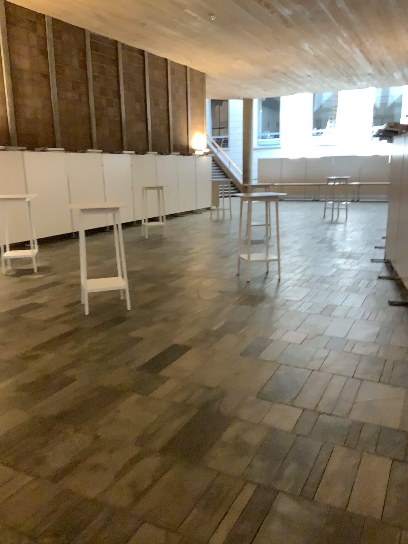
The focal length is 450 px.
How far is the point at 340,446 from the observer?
2.57m

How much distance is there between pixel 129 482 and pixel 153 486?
13 cm

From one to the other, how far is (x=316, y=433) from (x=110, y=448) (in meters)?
1.21

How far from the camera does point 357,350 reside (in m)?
3.91

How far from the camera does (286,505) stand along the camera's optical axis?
6.97ft

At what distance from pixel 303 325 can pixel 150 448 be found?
241 cm

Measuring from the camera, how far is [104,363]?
3684 mm

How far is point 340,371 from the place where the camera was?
3514 millimetres

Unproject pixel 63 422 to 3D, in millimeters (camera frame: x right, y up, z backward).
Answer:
(-866, -975, -2824)

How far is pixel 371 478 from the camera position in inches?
91.3

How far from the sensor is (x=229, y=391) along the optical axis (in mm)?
3227

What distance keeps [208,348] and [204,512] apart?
1.92m

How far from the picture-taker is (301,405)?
301 cm

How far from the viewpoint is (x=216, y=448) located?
101 inches

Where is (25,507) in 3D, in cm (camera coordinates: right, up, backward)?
(-83, -114, -213)

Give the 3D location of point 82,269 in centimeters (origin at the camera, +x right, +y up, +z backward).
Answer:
(-132, -4, -498)

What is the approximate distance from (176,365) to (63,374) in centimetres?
87
